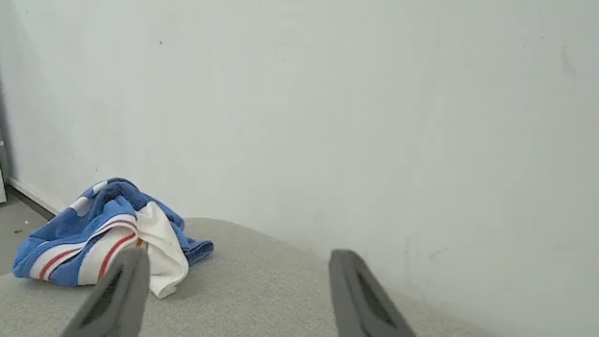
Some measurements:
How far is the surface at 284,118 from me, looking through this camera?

712 mm

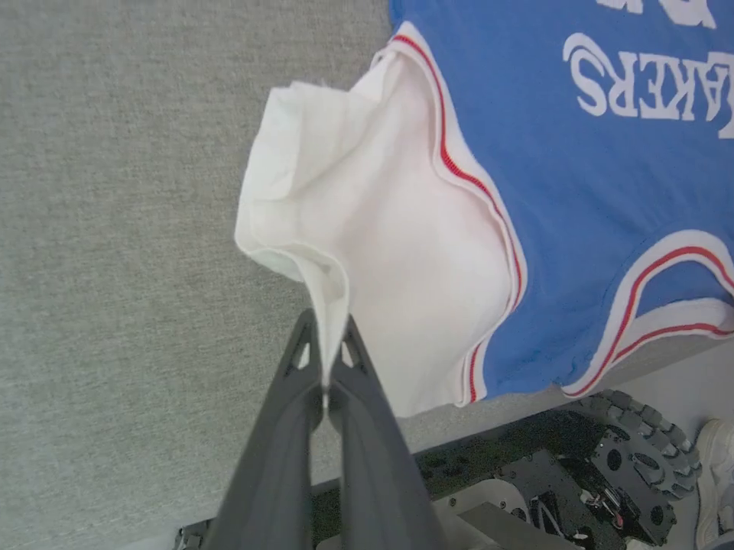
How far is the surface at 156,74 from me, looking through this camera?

126 mm

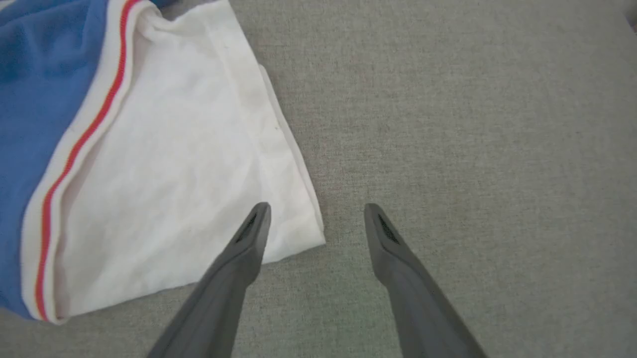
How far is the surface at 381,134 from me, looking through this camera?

142 mm

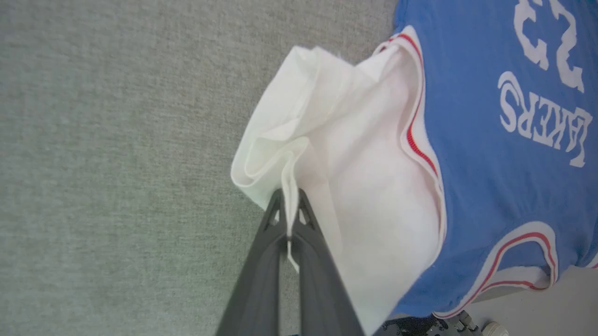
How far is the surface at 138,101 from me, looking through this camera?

90 mm

